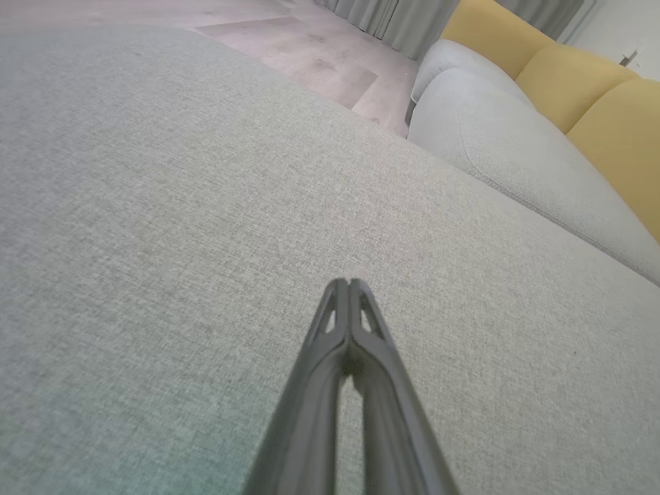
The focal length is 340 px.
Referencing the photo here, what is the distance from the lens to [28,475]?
88 mm

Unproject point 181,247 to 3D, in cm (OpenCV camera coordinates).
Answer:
(-6.5, 0.0, 15.2)

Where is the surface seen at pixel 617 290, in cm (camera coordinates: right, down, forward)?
(26.8, 4.0, 29.3)

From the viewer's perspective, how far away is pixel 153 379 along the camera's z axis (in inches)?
4.49

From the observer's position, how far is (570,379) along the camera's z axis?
0.18 meters

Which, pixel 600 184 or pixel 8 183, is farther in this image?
pixel 600 184

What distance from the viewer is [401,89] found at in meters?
2.15

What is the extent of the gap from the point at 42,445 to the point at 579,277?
0.35 m

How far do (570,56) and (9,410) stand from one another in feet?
7.82

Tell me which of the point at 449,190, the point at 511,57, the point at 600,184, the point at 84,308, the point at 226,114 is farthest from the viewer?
the point at 511,57

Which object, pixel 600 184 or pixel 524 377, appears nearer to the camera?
pixel 524 377

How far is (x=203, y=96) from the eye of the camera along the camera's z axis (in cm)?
25.5

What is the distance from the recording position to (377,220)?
0.22 meters

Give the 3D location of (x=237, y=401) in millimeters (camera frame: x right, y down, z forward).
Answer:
(-33, 55, 118)

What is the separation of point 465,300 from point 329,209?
9.9 cm

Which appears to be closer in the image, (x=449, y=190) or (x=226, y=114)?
(x=226, y=114)

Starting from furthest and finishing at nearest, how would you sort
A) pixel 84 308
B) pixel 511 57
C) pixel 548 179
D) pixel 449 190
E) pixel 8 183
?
pixel 511 57 > pixel 548 179 > pixel 449 190 > pixel 8 183 > pixel 84 308

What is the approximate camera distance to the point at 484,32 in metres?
2.31

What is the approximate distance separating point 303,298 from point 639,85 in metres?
1.64

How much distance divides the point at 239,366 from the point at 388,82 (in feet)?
7.60

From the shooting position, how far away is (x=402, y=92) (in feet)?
6.93

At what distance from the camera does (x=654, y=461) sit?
16.4 cm

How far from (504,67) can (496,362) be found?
2809 millimetres
